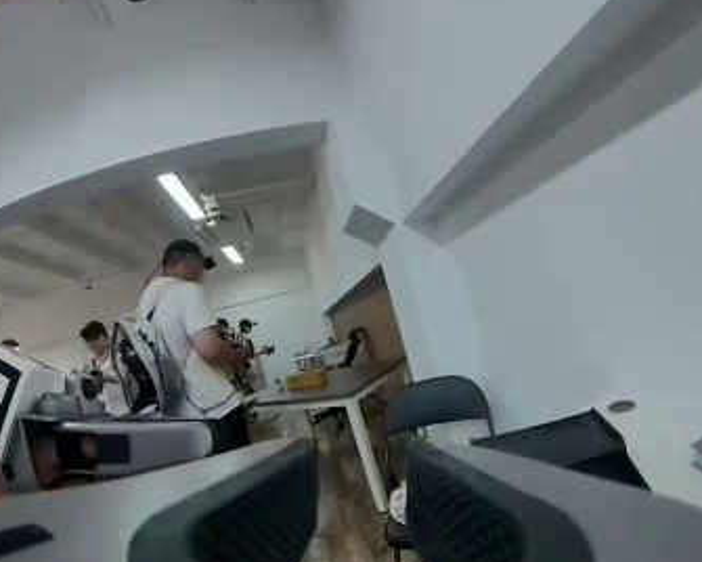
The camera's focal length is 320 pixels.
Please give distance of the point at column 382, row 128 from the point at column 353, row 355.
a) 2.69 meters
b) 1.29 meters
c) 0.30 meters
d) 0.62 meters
a) 2.69 meters

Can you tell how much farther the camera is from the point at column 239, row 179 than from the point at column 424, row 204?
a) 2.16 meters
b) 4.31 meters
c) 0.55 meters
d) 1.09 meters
a) 2.16 meters

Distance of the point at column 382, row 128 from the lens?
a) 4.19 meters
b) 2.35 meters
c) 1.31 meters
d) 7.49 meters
c) 1.31 meters

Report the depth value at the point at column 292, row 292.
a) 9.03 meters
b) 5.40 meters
b) 5.40 meters

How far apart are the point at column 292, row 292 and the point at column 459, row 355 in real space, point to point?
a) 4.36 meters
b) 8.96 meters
a) 4.36 meters

